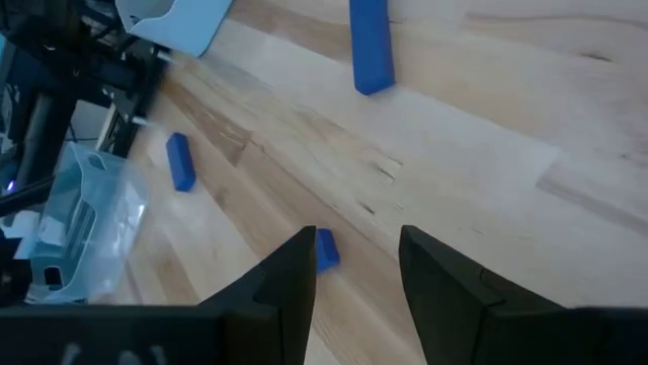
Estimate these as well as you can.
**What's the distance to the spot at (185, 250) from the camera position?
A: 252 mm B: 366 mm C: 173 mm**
B: 366 mm

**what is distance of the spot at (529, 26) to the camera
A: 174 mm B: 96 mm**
A: 174 mm

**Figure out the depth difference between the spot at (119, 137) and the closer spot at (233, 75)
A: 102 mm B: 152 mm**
B: 152 mm

